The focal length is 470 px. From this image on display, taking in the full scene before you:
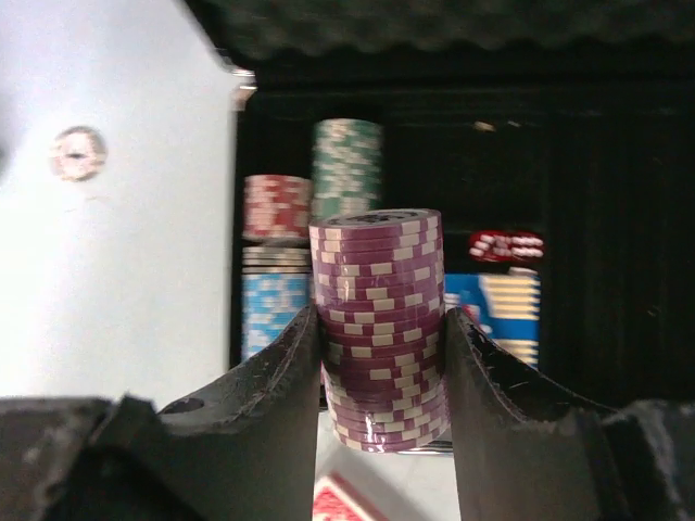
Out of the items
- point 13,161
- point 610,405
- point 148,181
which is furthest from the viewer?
point 13,161

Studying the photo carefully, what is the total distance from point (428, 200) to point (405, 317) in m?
0.196

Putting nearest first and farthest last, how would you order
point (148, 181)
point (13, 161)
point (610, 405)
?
point (610, 405)
point (148, 181)
point (13, 161)

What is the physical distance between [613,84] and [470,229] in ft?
0.383

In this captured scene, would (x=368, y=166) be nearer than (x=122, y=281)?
Yes

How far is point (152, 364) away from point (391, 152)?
9.15 inches

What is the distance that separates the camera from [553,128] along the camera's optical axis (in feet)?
0.914

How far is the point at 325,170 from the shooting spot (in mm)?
286

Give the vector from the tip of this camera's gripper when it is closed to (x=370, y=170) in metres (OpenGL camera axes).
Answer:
(0.003, 0.073, -0.135)

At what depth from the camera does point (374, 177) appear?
0.286 metres

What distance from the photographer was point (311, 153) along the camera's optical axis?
31.4 cm

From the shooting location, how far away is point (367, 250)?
12.0 cm

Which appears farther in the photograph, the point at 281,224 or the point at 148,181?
the point at 148,181

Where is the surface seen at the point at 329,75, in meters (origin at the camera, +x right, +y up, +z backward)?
(-0.011, 0.114, -0.290)

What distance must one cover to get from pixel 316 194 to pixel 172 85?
0.158 meters

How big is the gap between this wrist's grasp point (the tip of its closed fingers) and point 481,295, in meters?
0.147

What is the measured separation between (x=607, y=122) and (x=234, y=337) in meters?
0.274

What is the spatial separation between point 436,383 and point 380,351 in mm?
26

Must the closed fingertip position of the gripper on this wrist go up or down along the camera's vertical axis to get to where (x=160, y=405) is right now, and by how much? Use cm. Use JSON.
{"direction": "down", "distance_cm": 8.8}

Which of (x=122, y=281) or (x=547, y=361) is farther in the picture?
(x=122, y=281)

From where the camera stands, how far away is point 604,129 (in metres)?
0.280

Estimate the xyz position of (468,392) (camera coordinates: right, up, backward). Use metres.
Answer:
(0.021, -0.023, -0.079)

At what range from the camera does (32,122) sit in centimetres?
38.5

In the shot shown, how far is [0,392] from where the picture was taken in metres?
0.384

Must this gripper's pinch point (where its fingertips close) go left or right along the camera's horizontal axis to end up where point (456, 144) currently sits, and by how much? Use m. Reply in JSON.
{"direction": "right", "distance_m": 0.060}

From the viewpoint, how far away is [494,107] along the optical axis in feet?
0.928

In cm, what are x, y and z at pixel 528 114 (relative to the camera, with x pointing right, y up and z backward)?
(11.4, 9.2, -28.4)
